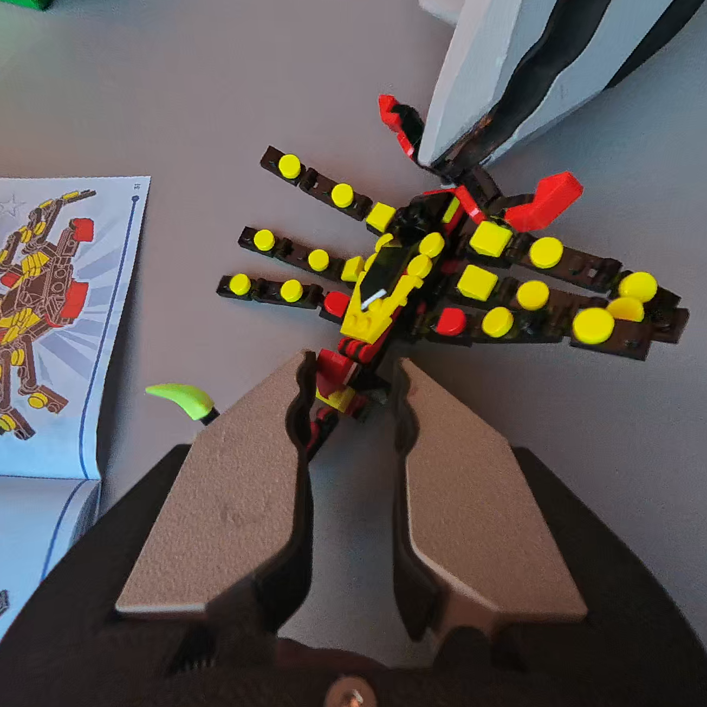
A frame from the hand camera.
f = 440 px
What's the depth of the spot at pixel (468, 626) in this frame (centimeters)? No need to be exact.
It's roughly 6 centimeters from the lens.
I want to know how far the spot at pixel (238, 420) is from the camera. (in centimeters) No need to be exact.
Approximately 10 centimeters.
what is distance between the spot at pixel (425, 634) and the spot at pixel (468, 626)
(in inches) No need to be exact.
I'd say 3 inches.
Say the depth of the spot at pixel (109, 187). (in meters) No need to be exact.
It's 0.20 meters away.
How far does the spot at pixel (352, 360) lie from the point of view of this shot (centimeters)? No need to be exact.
14 centimeters from the camera.
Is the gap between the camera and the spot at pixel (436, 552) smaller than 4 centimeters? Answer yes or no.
no
